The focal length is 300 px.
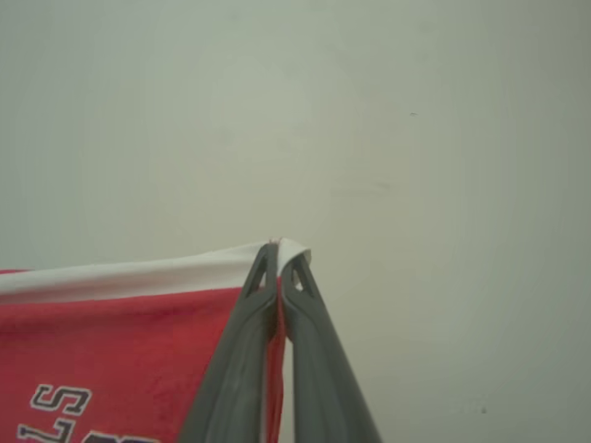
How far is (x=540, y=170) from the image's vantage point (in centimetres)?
45.5

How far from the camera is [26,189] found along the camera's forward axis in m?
0.53

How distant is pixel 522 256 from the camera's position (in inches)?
16.32

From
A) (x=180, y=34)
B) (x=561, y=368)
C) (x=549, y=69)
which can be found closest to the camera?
(x=561, y=368)

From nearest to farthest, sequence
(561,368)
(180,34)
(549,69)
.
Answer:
(561,368), (549,69), (180,34)

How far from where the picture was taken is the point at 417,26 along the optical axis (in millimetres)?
510

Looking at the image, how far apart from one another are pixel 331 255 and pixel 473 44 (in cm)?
41.5

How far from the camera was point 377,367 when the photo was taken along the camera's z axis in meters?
0.46

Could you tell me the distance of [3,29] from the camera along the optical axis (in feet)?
1.83

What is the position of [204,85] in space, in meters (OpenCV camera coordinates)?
(-0.160, -0.240, 0.546)

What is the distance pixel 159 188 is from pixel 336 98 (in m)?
0.34

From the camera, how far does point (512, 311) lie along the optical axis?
0.41 m

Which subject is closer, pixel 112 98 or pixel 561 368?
pixel 561 368

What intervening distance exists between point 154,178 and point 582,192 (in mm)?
692

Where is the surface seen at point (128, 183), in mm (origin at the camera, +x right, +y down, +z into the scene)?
(-297, -68, 538)

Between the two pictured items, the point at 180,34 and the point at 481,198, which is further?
the point at 180,34

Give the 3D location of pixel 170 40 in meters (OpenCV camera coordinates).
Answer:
(-0.226, -0.327, 0.559)

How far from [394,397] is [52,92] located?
0.80 metres

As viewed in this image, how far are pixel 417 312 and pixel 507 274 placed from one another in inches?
5.21

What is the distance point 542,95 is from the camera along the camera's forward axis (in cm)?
47.8

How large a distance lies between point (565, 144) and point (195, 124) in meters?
0.60

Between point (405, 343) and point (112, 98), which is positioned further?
point (112, 98)

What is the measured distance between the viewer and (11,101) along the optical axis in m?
0.55
